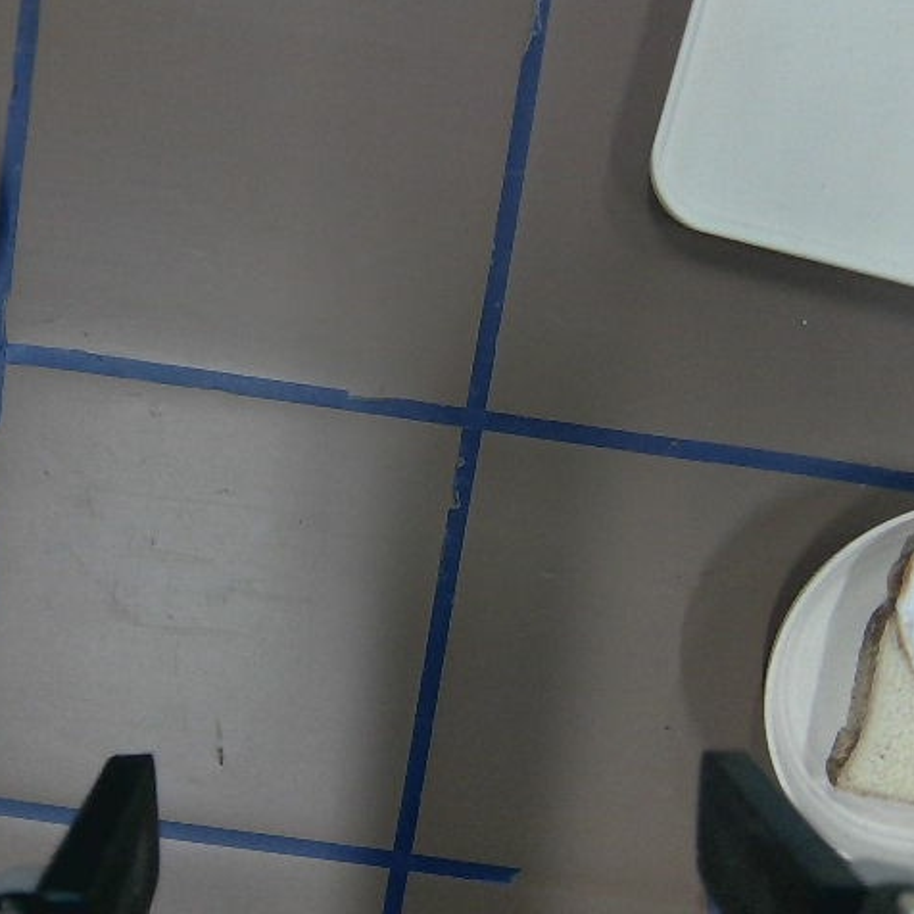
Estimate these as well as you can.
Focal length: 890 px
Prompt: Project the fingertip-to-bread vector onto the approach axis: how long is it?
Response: 27.6 cm

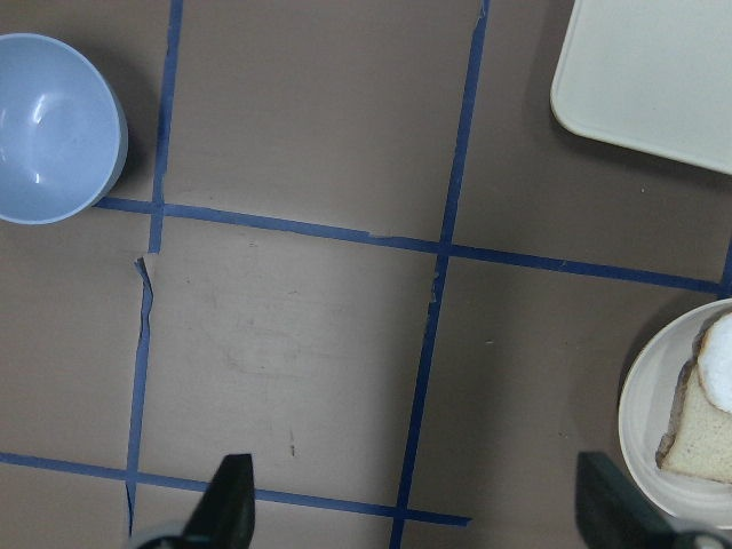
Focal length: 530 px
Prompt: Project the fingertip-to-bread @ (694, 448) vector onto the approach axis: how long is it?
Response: 27.4 cm

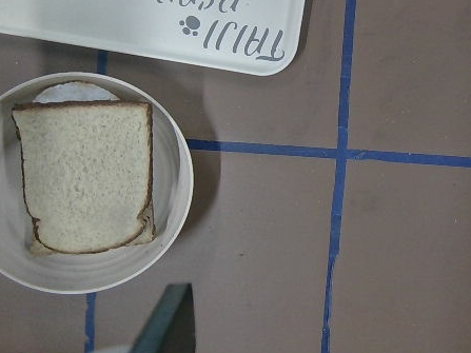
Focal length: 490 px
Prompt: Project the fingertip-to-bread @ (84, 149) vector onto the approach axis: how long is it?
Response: 28.4 cm

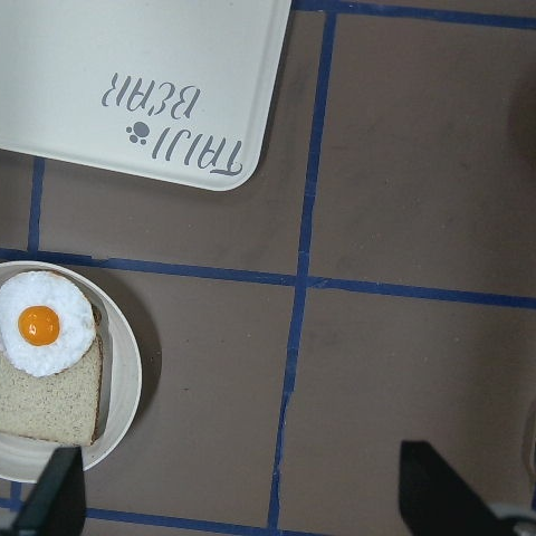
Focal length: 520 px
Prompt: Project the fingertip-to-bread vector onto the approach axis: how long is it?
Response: 29.6 cm

